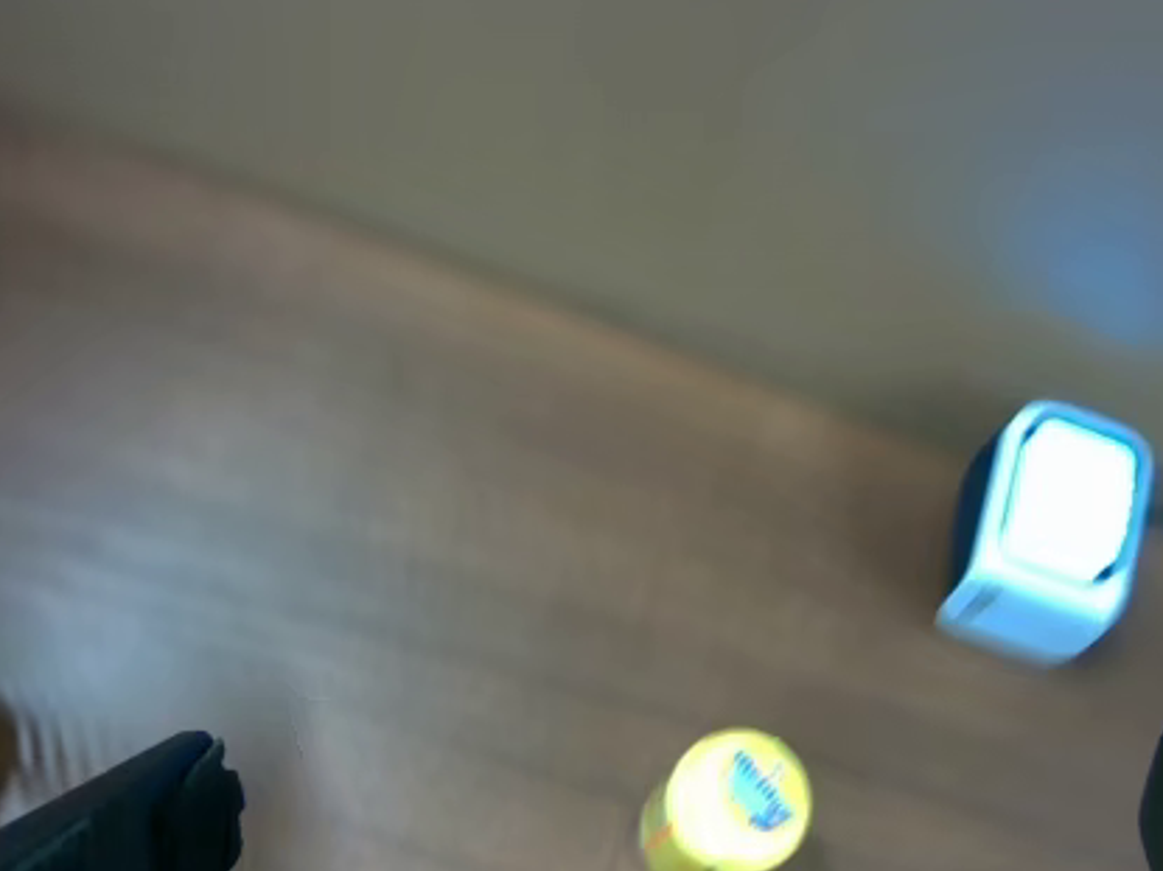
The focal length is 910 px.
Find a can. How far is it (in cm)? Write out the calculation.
Position in the image: (724, 819)
Endpoints: (676, 767), (775, 866)
Apparent span = √((775 - 676)² + (866 - 767)²) = 140 px
Physical span ≈ 5.4 cm
Distance = focal length × physical span / apparent span = 910 × 5.4 / 140 = 35.1 cm
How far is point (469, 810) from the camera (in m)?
0.43
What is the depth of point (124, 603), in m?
0.44
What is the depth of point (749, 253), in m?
0.54
